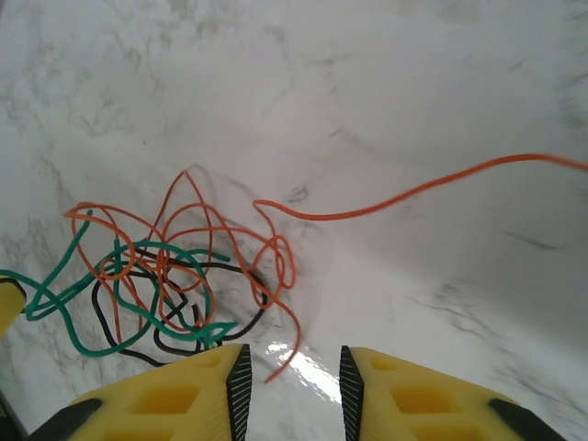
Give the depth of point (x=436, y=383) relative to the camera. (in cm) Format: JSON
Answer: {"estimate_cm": 7.0}
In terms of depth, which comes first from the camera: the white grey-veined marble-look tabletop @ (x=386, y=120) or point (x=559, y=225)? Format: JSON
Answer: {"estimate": "point (x=559, y=225)"}
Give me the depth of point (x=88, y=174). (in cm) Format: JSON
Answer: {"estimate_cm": 29.1}
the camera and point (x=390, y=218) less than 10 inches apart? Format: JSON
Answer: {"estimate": true}
